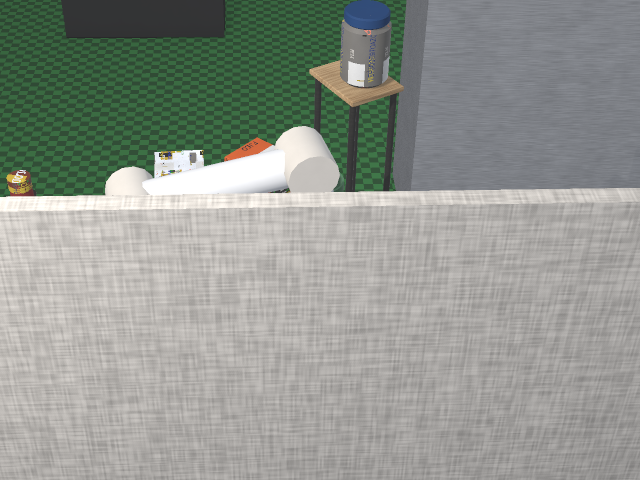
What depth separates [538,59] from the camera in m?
2.41

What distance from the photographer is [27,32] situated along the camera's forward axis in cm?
362.4

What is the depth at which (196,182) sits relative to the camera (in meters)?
1.23

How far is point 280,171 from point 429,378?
36.2cm

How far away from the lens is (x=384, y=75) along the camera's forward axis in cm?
135.4

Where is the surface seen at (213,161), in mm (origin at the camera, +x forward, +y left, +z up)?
(3012, 313, 231)

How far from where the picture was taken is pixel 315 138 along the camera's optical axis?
1.22m

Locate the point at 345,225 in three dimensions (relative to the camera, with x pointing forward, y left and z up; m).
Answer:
(0.841, -0.021, 0.012)

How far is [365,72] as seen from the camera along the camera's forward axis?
4.384 ft

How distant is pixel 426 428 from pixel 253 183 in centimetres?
38.0

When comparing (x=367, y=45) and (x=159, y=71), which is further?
(x=159, y=71)

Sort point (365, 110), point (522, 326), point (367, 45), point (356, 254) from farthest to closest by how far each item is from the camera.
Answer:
1. point (365, 110)
2. point (367, 45)
3. point (522, 326)
4. point (356, 254)

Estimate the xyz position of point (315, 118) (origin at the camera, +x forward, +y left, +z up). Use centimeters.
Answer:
(143.6, 0.6, 17.0)

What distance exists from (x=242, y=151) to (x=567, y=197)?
27.38 inches

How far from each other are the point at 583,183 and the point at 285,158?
1.60 metres

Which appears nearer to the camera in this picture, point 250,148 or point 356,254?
point 356,254

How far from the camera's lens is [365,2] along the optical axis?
1.33 m

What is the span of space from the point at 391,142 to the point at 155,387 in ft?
1.97

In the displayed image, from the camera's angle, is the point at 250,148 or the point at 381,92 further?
the point at 250,148

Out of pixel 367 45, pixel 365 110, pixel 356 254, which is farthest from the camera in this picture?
pixel 365 110

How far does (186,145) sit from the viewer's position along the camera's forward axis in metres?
3.08

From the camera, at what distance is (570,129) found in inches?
99.78

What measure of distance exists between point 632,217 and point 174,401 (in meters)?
0.45
